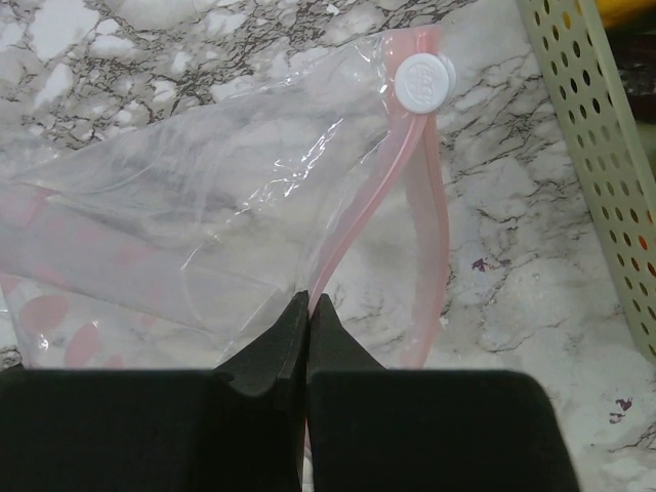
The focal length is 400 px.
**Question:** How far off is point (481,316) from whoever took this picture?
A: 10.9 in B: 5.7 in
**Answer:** A: 10.9 in

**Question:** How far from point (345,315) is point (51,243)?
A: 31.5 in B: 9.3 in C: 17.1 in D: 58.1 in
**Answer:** B: 9.3 in

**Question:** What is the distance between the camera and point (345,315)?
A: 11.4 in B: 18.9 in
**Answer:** A: 11.4 in

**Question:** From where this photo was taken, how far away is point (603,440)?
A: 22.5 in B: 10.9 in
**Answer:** B: 10.9 in

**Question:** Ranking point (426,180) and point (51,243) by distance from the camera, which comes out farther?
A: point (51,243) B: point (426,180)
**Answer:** A: point (51,243)

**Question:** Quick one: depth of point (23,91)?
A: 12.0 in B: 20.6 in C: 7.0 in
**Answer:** A: 12.0 in

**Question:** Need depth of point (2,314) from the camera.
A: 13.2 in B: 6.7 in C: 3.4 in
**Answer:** A: 13.2 in

